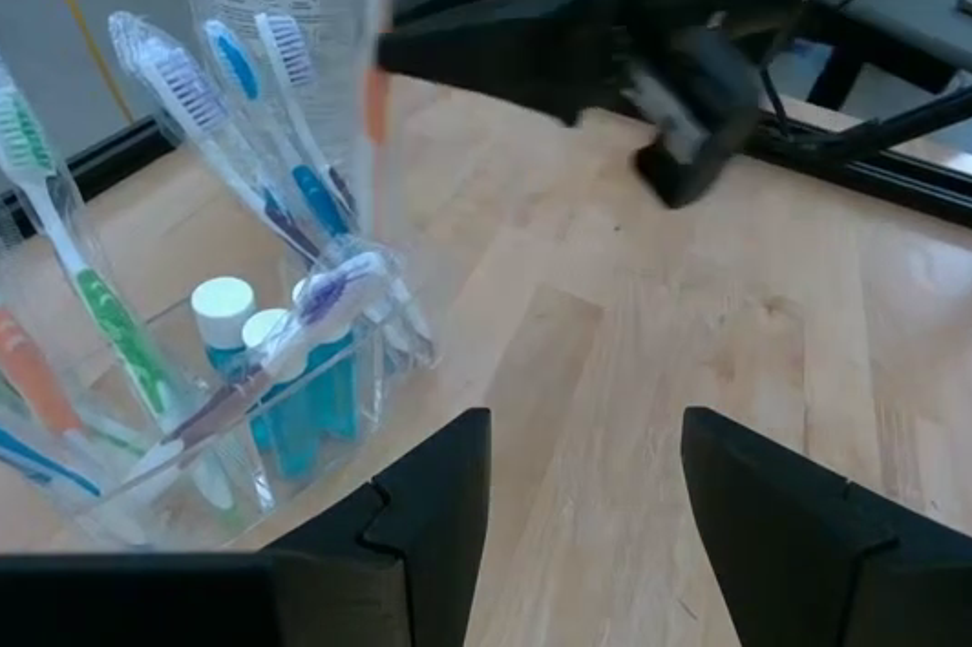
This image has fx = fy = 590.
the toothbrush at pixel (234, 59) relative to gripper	Left 12.2 centimeters, up 7.4 centimeters and forward 14.7 centimeters
